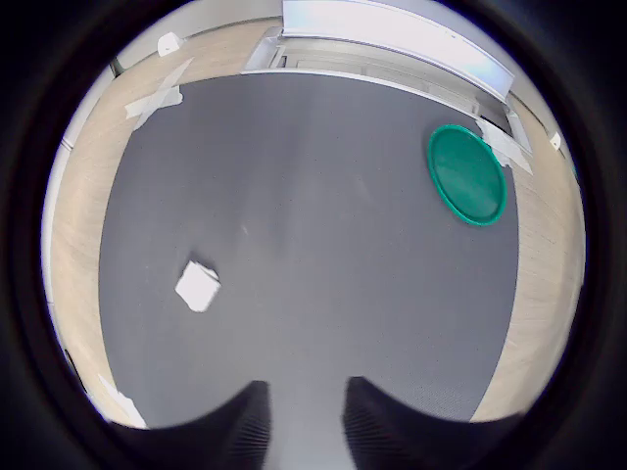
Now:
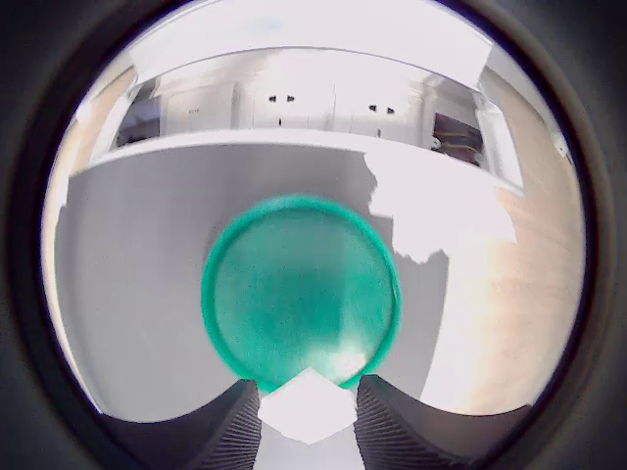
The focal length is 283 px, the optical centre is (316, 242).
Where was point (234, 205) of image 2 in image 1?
[430, 123]
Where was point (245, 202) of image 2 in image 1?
[435, 123]
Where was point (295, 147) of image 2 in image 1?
[448, 108]
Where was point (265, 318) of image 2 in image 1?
[456, 177]
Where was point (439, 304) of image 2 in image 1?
[512, 190]
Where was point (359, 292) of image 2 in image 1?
[487, 172]
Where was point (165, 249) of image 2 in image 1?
[390, 133]
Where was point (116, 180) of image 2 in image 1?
[317, 86]
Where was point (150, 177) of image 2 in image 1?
[364, 94]
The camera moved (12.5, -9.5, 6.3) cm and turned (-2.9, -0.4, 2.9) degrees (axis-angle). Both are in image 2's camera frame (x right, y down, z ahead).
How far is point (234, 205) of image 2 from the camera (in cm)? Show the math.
In image 1: (430, 123)
Lens distortion: too large to triangulate
Depth ≈ 11.7 cm
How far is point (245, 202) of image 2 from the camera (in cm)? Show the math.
In image 1: (435, 123)
Lens distortion: too large to triangulate
Depth ≈ 11.7 cm
